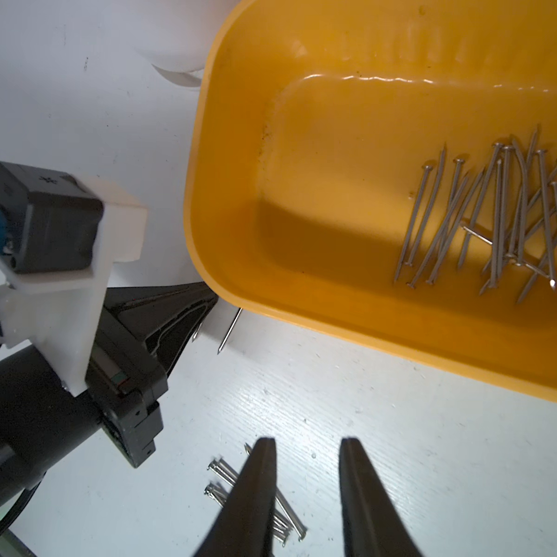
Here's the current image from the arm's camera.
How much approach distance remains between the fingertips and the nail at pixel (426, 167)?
14.2 cm in the pointing direction.

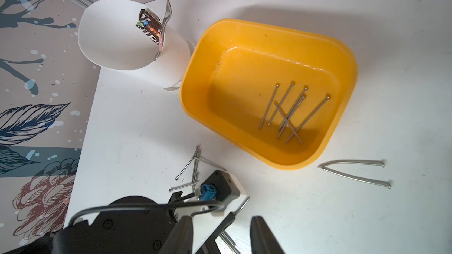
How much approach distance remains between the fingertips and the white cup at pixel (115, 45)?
29.5 cm in the pointing direction.

